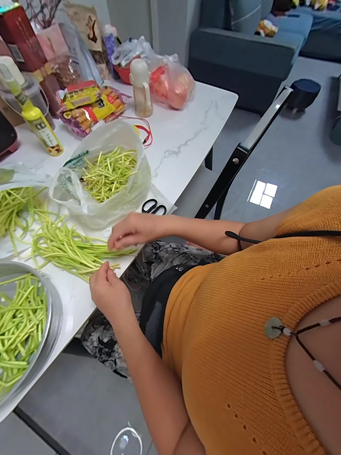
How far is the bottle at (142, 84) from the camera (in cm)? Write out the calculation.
Opposite edges: (137, 58), (144, 118)
Physical span ≈ 22.8 cm
Span in the image = √((144 - 137)² + (118 - 58)²) = 60 px
Focal length ≈ 180 px
Distance from the camera = focal length × physical span / span in the image = 180 × 22.8 / 60 = 68.4 cm
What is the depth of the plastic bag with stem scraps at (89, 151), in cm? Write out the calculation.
Opposite edges: (136, 131), (71, 214)
Physical span ≈ 29.0 cm
Span in the image = √((136 - 71)² + (214 - 131)²) = 105 px
Distance from the camera = focal length × physical span / span in the image = 180 × 29.0 / 105 = 49.7 cm
